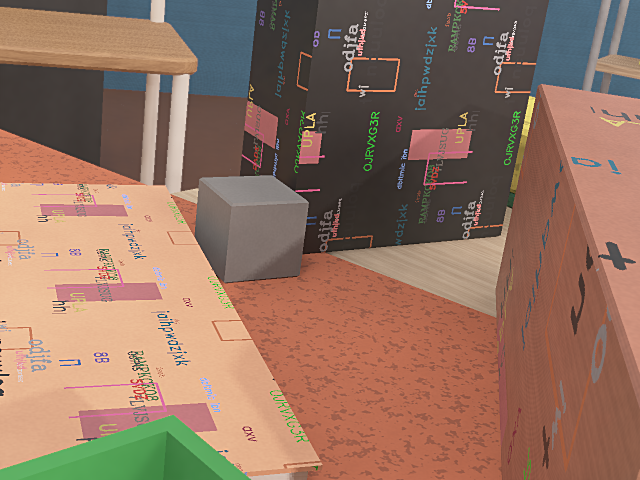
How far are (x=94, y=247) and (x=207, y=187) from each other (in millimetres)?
41

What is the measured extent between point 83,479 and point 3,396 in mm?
67

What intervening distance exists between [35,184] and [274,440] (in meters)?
0.151

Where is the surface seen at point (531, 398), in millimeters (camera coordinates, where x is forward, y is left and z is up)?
(170, -38, -29)

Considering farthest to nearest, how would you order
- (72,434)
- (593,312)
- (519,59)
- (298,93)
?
1. (519,59)
2. (298,93)
3. (72,434)
4. (593,312)

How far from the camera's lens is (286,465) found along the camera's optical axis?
0.166 metres

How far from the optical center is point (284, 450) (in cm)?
17.1

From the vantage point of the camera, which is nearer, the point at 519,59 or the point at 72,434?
the point at 72,434

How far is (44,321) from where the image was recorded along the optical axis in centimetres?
20.6

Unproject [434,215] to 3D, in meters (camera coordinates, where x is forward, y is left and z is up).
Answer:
(0.319, -0.039, 0.008)

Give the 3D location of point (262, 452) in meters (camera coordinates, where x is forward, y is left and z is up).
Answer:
(0.169, 0.010, -0.038)

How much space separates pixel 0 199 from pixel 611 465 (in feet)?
0.708

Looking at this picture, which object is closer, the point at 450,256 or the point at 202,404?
the point at 202,404

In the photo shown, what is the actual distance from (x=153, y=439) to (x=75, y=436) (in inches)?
2.02

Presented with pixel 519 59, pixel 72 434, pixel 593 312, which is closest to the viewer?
pixel 593 312

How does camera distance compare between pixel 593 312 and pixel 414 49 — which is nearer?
pixel 593 312

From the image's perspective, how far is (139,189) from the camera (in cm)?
29.8

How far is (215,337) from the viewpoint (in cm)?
20.9

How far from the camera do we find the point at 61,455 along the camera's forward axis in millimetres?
114

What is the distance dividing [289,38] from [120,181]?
0.096 meters

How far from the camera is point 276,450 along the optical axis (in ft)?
0.559

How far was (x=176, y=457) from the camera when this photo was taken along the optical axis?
0.121 metres

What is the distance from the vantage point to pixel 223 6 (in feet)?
11.049
